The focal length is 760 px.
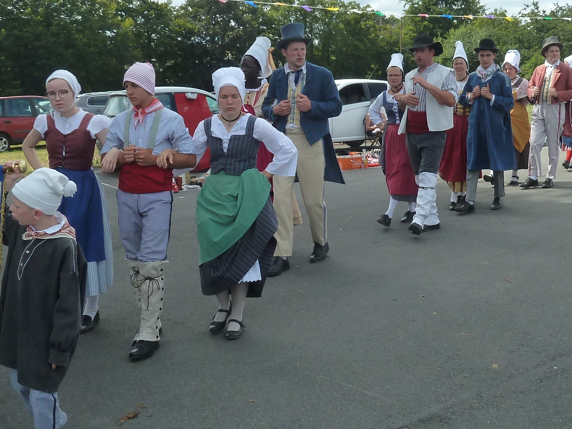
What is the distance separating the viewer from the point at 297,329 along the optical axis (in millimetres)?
5311

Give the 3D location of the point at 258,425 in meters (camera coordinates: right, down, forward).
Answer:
(-0.14, 1.06, 3.84)

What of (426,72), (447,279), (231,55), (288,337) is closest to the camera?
(288,337)

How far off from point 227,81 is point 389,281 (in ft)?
7.80

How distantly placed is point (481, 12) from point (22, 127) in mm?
59179

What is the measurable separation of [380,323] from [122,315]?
198 cm

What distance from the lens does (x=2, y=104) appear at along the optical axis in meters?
23.1

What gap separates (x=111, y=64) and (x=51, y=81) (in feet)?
131

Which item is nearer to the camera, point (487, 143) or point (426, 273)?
point (426, 273)

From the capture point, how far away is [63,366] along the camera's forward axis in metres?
3.37

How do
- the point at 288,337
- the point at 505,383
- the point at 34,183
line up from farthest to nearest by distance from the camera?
the point at 288,337
the point at 505,383
the point at 34,183

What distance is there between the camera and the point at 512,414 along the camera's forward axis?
3.81 metres

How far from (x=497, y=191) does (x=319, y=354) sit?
214 inches

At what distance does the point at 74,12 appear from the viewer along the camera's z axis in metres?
42.1

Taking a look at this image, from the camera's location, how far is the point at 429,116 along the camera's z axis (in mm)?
8104

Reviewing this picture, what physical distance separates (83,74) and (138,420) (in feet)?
133

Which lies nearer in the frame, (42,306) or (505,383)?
(42,306)

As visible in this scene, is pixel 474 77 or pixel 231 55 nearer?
pixel 474 77

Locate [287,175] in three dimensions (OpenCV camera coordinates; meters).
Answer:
(0.01, -0.27, 5.21)

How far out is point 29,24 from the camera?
130ft

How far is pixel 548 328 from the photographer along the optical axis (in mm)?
5070

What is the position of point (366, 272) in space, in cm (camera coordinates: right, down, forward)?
(72, 52, 676)

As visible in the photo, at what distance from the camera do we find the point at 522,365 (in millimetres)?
4451
